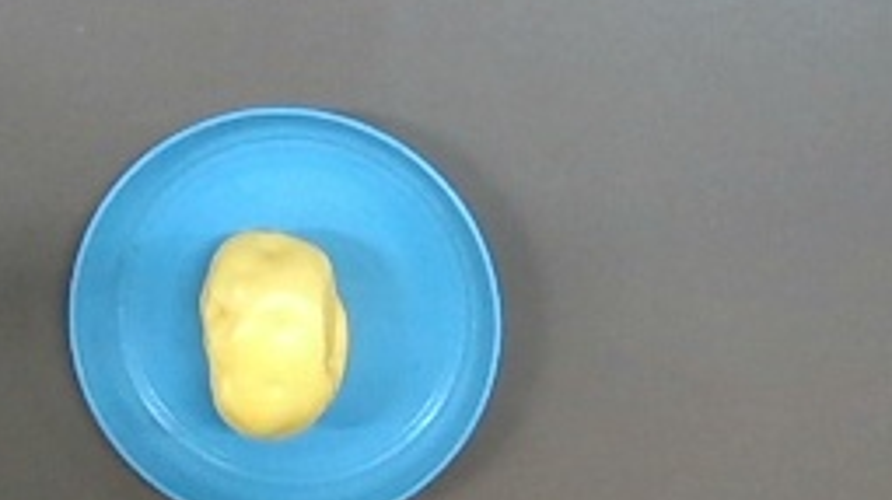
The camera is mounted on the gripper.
Q: If a hook dragged the yellow potato horizontally until it lined up with the picture's centre, would it move right or left?
A: right
Q: Suppose a life-size photo of the yellow potato is scaled to the real-world size of the blue plate @ (330, 180). Does it get enlarged?
A: yes
Q: If the blue plate @ (330, 180) were laid flat and centered on top of the yellow potato, would it overhang the edges?
A: yes
Q: Would cropping away the right half of the photo leave the yellow potato in it?
A: yes
